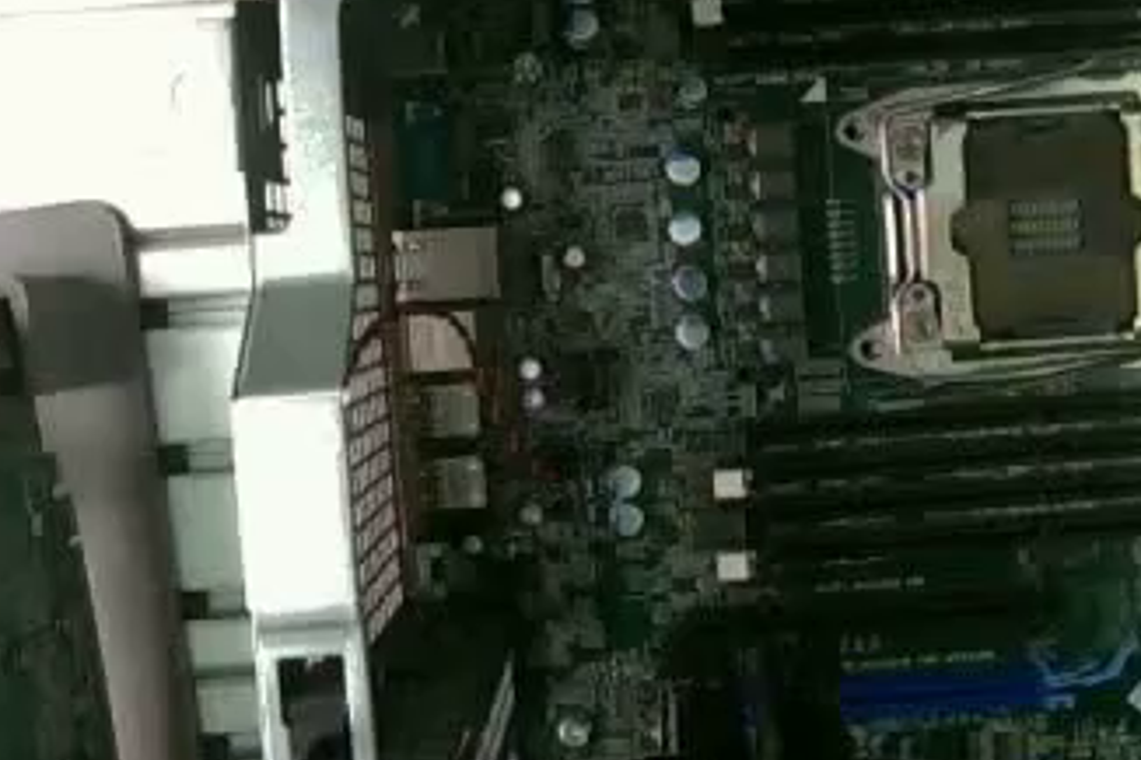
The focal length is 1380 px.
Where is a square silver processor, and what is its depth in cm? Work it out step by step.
Pixel: (1041, 201)
Edges: (1033, 82), (1052, 372)
Size in pixels = √((1052 − 1033)² + (372 − 82)²) = 291 px
Real size ≈ 7.4 cm
Distance = focal length × real size ÷ size in pixels = 1380 × 7.4 ÷ 291 = 35.1 cm
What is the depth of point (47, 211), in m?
0.365
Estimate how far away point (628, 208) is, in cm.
35.3
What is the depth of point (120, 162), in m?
0.370
